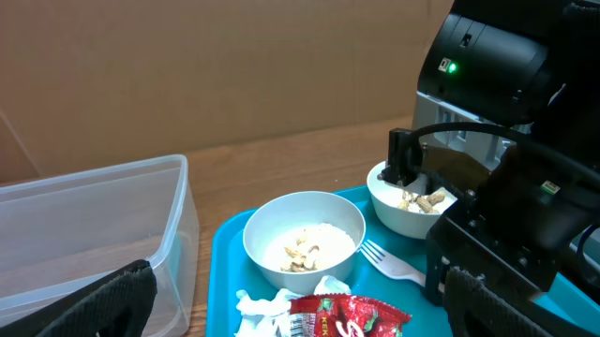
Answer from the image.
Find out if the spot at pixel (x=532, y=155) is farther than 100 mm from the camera Yep
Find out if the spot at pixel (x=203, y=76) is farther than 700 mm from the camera Nope
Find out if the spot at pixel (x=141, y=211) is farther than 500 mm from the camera Nope
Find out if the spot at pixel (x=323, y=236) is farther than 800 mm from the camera Nope
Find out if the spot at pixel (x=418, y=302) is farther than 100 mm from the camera Yep
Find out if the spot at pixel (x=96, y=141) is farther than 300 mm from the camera Yep
